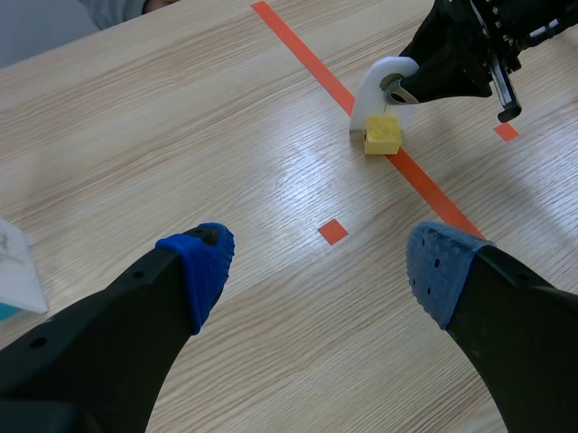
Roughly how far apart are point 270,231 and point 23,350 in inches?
10.17

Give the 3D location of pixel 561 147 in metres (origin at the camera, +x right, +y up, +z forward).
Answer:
(0.263, 0.075, 0.343)

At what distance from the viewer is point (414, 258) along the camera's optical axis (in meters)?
0.13

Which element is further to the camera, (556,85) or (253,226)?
(556,85)

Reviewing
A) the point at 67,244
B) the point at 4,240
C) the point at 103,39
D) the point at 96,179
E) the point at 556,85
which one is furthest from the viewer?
the point at 103,39

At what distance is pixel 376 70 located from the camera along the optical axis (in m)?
0.30

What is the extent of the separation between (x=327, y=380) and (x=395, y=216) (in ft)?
0.49

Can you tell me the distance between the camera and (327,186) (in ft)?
1.10

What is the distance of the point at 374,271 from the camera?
300 mm

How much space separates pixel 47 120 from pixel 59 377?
1.354ft

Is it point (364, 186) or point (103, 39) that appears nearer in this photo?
point (364, 186)

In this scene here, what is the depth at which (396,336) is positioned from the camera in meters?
0.28

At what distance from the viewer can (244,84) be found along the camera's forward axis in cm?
38.9

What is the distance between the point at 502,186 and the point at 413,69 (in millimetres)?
137

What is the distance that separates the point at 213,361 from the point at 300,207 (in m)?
0.15

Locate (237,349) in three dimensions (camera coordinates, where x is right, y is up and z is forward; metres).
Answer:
(-0.043, -0.099, 0.279)

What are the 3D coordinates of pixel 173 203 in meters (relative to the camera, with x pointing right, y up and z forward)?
(-0.111, 0.019, 0.333)

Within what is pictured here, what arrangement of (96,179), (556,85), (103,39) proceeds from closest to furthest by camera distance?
(96,179)
(556,85)
(103,39)

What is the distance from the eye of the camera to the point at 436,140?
13.82 inches

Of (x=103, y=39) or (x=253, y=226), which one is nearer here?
(x=253, y=226)

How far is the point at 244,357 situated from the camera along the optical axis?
10.89 inches

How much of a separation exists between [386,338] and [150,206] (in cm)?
23.9

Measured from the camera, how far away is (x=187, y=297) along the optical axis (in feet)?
0.34
